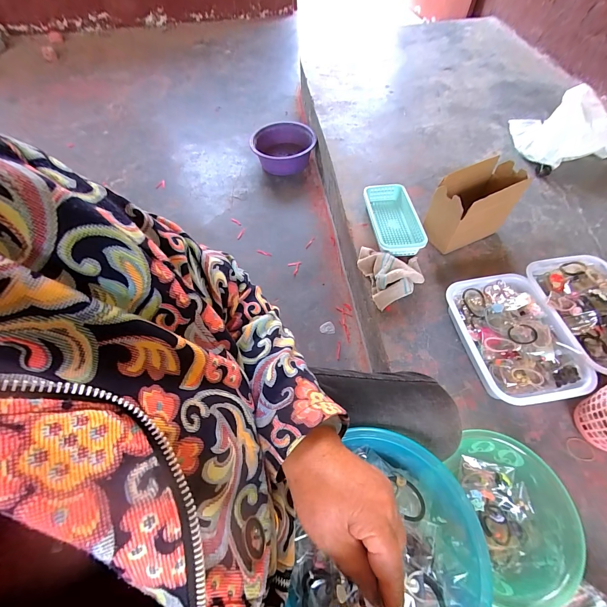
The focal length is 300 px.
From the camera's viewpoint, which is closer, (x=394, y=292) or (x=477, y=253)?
(x=394, y=292)

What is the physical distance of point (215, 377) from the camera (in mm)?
224

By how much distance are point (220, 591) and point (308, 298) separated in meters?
0.87

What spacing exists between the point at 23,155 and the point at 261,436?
238 mm

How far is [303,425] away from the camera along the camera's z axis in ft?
0.77

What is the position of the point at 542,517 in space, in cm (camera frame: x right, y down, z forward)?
(41.2, 36.7, 51.0)

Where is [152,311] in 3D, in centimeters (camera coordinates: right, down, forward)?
(-10.1, 0.5, 19.9)

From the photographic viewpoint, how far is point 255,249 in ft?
3.75

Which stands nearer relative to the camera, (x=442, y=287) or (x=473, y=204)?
(x=473, y=204)

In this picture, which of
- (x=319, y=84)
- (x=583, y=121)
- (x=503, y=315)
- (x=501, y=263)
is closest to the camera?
(x=503, y=315)

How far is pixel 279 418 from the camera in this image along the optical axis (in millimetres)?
239

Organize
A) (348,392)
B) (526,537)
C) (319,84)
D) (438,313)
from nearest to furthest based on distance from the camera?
(348,392)
(526,537)
(438,313)
(319,84)

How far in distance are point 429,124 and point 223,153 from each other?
97.6cm

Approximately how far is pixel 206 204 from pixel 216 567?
1.34m

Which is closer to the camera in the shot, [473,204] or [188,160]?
[473,204]

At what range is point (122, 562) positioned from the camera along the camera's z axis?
108 mm

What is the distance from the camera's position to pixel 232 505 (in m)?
0.20

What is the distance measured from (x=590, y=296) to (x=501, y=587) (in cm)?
59.5

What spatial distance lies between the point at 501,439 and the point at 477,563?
0.28 m

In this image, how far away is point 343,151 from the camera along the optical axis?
114.0 centimetres

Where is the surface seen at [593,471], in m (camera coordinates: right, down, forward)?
(0.549, 0.318, 0.562)

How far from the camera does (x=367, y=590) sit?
0.20 meters

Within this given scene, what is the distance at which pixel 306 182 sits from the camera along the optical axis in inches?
53.02
